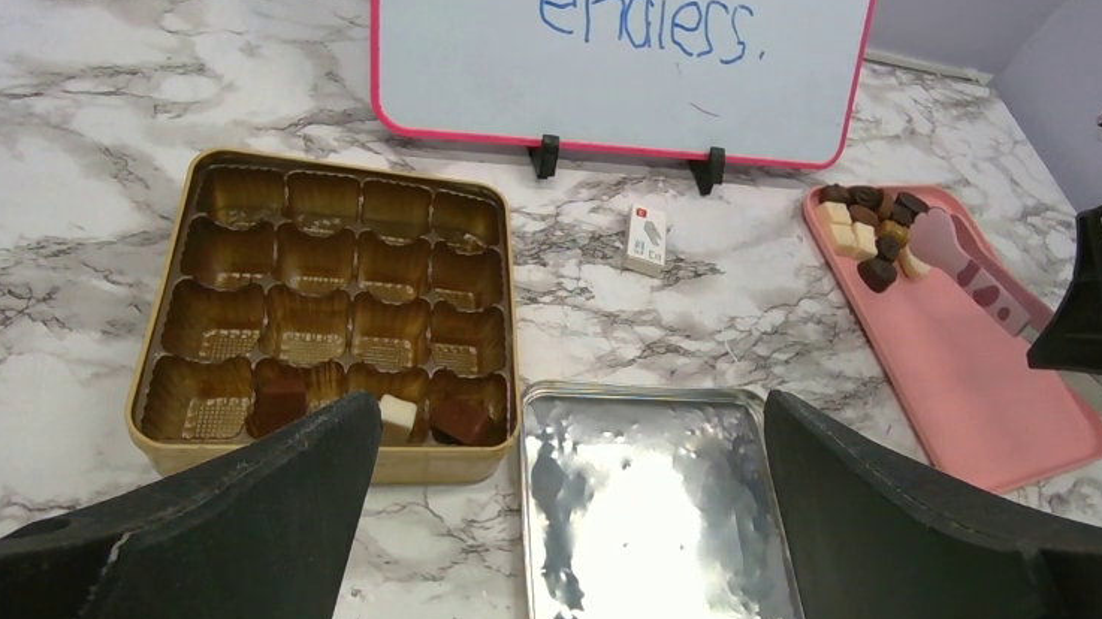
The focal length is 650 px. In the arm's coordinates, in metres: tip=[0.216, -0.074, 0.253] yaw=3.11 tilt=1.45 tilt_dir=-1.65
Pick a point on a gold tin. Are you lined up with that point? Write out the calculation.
Gold tin: pixel (328, 316)
Going straight down, the gripper lands at: (437, 597)
Offset right in the image ~ -0.084 m
Offset up in the image ~ 0.142 m
Image right, in the arm's axes = (cos(yaw), sin(yaw)) = (cos(3.11), sin(3.11)) = (-1.000, 0.032)
Image up, in the arm's axes = (-sin(yaw), cos(yaw)) = (-0.032, -1.000)
Move = offset right * image right + offset up * image up = -0.084 * (-1.000, 0.032) + 0.142 * (-0.032, -1.000) = (0.079, -0.145) m
New position = tip + move = (0.216, -0.074) + (0.079, -0.145) = (0.295, -0.219) m
Length of the move = sqrt(0.079**2 + (-0.145)**2) = 0.165 m
Lined up (within 0.02 m)? 0.165 >= 0.02, so no
